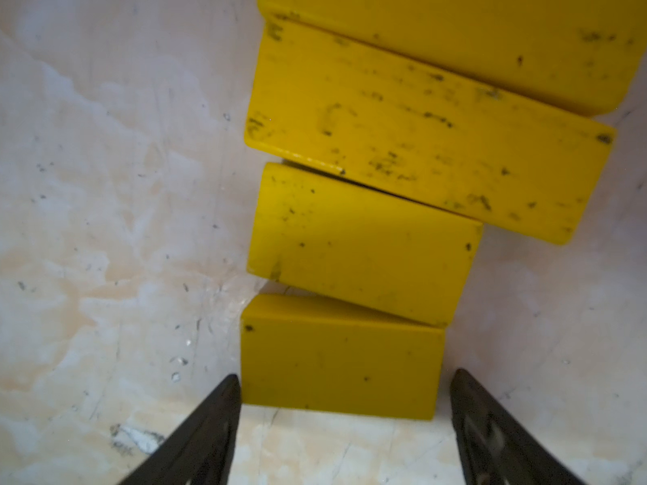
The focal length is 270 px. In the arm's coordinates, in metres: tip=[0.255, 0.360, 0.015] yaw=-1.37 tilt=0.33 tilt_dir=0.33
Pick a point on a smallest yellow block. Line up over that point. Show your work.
Smallest yellow block: at (341, 361)
Going straight down, the gripper lands at: (342, 394)
Error right in the picture ≈ 0.000 m
Error up in the picture ≈ 0.018 m
Picture right, in the arm's axes = (cos(yaw), sin(yaw)) = (cos(-1.37), sin(-1.37)) = (0.199, -0.980)
Picture up, in the arm's axes = (-sin(yaw), cos(yaw)) = (0.980, 0.199)
Move = error right × picture right + error up × picture up = 0.000 × (0.199, -0.980) + 0.018 × (0.980, 0.199) = (0.018, 0.004) m
New position = tip + move = (0.255, 0.360) + (0.018, 0.004) = (0.273, 0.364) m
Distance to move = √(0.018² + 0.004²) = 0.018 m
Lined up to begin with (within 0.02 m)? 0.018 < 0.02, so yes
